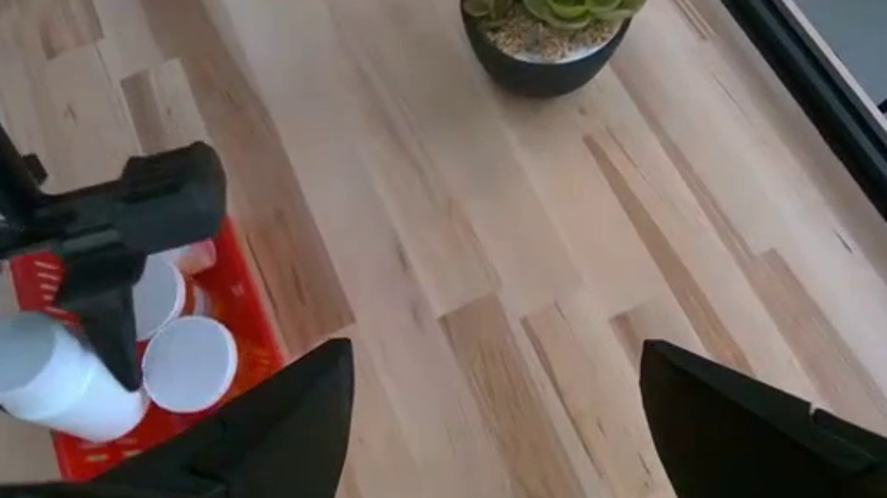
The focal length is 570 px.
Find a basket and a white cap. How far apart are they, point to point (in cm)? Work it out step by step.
Basket: pixel (86, 460), depth: about 27.4 cm
White cap: pixel (191, 357), depth: about 26.7 cm
Offset across the image: about 7.6 cm
Depth offset = 27.4 - 26.7 = 0.7 cm
Straight-line distance = sqrt(offset across the image^2 + depth offset^2) = sqrt(7.6^2 + 0.7^2) = 7.6 cm
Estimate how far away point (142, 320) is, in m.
0.271
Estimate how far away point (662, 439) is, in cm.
9.7
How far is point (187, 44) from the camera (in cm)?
40.2
